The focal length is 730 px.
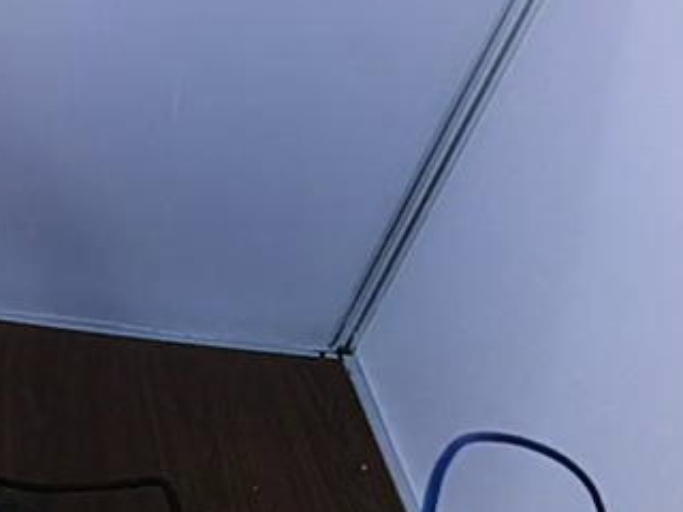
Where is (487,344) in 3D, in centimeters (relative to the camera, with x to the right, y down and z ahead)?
(16.9, 10.3, 82.3)

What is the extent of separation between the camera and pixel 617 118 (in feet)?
2.253

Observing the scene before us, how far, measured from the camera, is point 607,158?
696 mm

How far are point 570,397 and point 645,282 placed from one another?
144 millimetres

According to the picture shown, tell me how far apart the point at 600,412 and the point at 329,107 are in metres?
0.473

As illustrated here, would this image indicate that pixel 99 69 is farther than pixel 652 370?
Yes

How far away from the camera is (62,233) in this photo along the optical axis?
2.843 feet

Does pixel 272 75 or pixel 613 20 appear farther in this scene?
pixel 272 75

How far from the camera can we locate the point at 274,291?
1.023 meters

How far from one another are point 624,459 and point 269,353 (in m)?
0.533

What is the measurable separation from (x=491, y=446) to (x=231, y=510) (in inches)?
11.80

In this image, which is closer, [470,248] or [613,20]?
[613,20]

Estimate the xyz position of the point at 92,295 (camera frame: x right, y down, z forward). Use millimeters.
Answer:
(-335, 52, 937)

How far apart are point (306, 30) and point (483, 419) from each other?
0.488 m

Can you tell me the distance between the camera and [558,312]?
0.730 m

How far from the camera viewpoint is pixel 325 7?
0.785 metres

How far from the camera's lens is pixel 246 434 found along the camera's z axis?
33.98 inches

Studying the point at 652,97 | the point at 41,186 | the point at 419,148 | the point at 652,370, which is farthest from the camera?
the point at 419,148

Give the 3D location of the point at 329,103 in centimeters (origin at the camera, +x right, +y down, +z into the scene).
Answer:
(-1.5, -18.4, 86.4)

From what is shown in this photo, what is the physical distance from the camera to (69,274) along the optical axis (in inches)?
35.57

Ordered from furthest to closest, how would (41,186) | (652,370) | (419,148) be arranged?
(419,148) → (41,186) → (652,370)

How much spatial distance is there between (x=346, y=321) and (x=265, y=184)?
0.284 metres

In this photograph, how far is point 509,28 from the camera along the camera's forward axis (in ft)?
2.774
